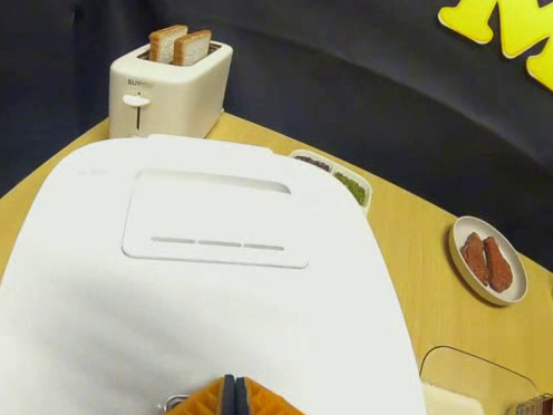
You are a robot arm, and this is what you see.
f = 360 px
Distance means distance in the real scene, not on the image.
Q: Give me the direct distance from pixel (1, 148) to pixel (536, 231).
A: Approx. 1257 millimetres.
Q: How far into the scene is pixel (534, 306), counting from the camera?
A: Approx. 511 millimetres.
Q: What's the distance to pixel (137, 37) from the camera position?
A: Approx. 633 millimetres.
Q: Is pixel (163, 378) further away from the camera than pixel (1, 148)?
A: No.
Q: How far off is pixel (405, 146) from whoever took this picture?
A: Approx. 691 millimetres.
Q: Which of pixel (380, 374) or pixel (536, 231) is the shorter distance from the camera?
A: Pixel (380, 374).
